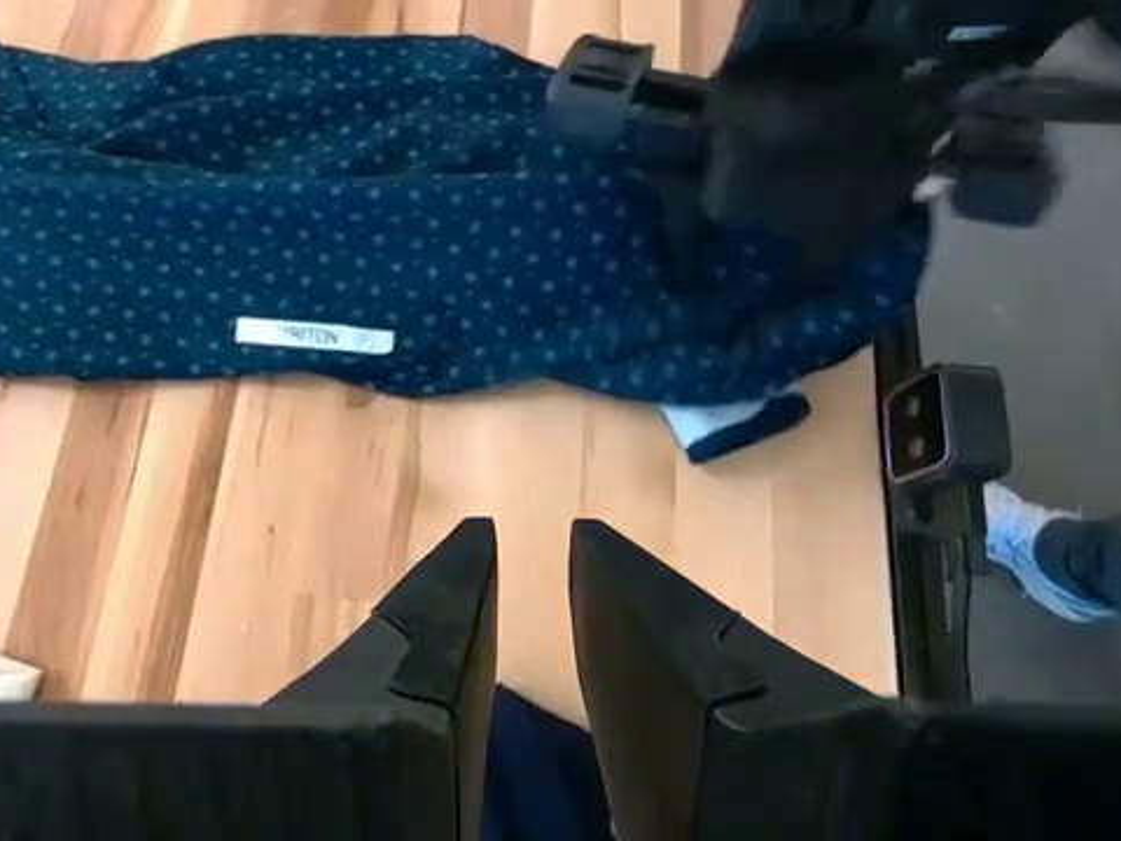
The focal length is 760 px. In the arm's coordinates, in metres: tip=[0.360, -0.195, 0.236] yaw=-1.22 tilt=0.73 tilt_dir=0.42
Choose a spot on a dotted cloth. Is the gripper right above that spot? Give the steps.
Dotted cloth: at (22, 211)
Spot straight below the gripper: (534, 673)
Offset right in the image ≈ -0.261 m
Offset up in the image ≈ 0.231 m
Image right, in the arm's axes = (cos(yaw), sin(yaw)) = (cos(-1.22), sin(-1.22)) = (0.344, -0.939)
Image up, in the arm's axes = (-sin(yaw), cos(yaw)) = (0.939, 0.344)
Move = offset right × image right + offset up × image up = -0.261 × (0.344, -0.939) + 0.231 × (0.939, 0.344) = (0.127, 0.325) m
Goal = tip + move = (0.360, -0.195) + (0.127, 0.325) = (0.487, 0.130) m
Distance to move = √(0.127² + 0.325²) = 0.349 m
Lined up (within 0.02 m)? 0.349 ≥ 0.02, so no
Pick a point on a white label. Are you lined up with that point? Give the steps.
White label: at (260, 330)
Spot straight below the gripper: (534, 673)
Offset right in the image ≈ -0.132 m
Offset up in the image ≈ 0.166 m
Image right, in the arm's axes = (cos(yaw), sin(yaw)) = (cos(-1.22), sin(-1.22)) = (0.344, -0.939)
Image up, in the arm's axes = (-sin(yaw), cos(yaw)) = (0.939, 0.344)
Move = offset right × image right + offset up × image up = -0.132 × (0.344, -0.939) + 0.166 × (0.939, 0.344) = (0.110, 0.181) m
Goal = tip + move = (0.360, -0.195) + (0.110, 0.181) = (0.470, -0.014) m
Distance to move = √(0.110² + 0.181²) = 0.212 m
Lined up (within 0.02 m)? 0.212 ≥ 0.02, so no
